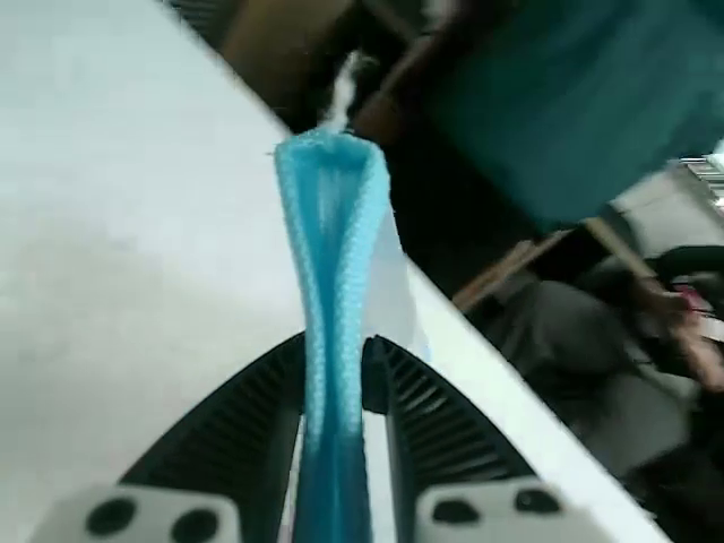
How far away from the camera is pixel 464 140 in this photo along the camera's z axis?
963mm

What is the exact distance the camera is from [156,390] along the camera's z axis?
25.0cm

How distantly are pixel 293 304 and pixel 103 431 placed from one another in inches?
6.00

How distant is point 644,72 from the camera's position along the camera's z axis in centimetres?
81.4

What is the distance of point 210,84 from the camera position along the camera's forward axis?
472mm

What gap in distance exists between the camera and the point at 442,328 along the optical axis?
1.516 feet

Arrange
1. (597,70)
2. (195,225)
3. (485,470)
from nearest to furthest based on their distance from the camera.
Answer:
(485,470) < (195,225) < (597,70)

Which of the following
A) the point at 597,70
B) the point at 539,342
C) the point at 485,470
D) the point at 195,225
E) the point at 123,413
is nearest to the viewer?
the point at 485,470

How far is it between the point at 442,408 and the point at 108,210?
266 millimetres

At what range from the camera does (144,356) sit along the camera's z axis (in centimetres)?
25.7

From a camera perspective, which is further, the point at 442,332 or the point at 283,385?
the point at 442,332

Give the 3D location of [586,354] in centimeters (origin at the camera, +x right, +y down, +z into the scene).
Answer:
(59.4, 23.0, 142.3)

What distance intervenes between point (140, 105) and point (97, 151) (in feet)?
0.247

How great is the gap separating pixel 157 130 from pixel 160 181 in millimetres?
56

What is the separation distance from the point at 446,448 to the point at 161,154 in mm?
335

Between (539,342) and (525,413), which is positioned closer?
(525,413)

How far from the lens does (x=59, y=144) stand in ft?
1.010

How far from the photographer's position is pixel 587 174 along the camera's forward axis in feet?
2.958

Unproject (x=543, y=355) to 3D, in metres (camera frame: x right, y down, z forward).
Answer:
(0.493, 0.242, 1.476)

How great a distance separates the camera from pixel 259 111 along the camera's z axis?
19.67 inches

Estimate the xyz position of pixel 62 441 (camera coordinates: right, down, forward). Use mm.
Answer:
(-127, 70, 210)

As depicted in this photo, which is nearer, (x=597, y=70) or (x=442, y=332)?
(x=442, y=332)

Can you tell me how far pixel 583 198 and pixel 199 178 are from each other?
2.508ft
